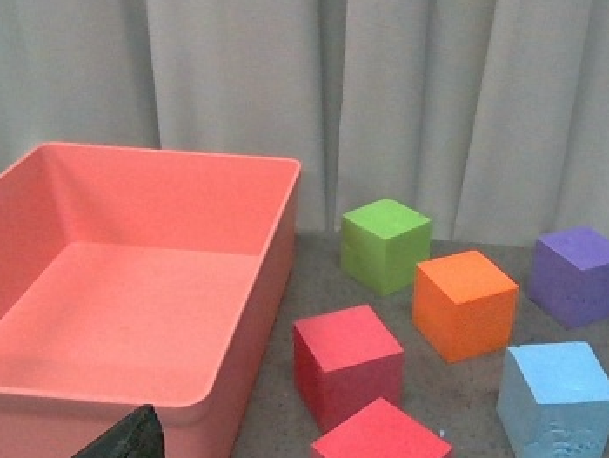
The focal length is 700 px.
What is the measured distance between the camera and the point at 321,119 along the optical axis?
0.705 metres

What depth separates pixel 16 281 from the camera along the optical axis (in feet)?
2.061

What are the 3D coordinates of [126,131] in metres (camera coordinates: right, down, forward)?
(-0.181, -0.098, 0.753)

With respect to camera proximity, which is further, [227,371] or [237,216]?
[237,216]

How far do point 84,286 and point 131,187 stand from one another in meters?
0.104

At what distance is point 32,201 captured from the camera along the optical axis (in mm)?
656

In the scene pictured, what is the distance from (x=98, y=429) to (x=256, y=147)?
1.312ft

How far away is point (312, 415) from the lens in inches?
19.37

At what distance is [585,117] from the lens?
655 millimetres

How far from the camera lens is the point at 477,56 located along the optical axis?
2.157 ft

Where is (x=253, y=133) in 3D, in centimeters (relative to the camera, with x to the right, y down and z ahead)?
(-5.0, -9.4, 71.8)

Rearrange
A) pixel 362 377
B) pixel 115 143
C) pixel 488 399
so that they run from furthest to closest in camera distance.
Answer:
pixel 115 143
pixel 488 399
pixel 362 377

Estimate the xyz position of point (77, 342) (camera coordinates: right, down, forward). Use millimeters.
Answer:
(-183, 93, 578)

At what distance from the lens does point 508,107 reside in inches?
25.38

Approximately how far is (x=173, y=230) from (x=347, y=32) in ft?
0.819

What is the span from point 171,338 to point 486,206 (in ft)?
1.112

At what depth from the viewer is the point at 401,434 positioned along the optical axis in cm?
39.6

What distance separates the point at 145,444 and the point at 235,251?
23.89 inches

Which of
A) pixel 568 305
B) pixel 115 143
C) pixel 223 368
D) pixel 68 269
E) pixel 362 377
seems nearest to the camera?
pixel 223 368

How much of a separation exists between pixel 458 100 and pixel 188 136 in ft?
0.896

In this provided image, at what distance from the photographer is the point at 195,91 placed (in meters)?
0.710

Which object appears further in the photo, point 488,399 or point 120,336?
point 120,336

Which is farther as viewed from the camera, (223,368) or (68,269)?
(68,269)
